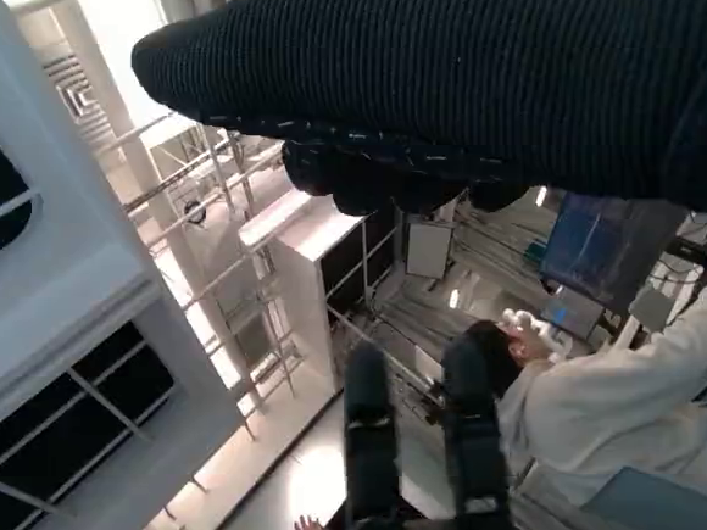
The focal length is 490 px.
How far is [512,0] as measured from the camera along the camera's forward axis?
0.059 meters

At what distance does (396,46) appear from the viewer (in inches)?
2.56

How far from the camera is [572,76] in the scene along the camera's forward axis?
0.188ft

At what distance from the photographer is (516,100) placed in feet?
0.201

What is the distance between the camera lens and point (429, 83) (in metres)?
0.065

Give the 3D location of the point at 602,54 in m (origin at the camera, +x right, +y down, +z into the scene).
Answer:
(0.029, -0.024, 0.056)

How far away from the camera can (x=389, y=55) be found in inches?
2.60

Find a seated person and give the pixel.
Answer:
[606,408]

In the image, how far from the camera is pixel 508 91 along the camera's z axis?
2.41 inches

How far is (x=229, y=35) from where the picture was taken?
0.078 m
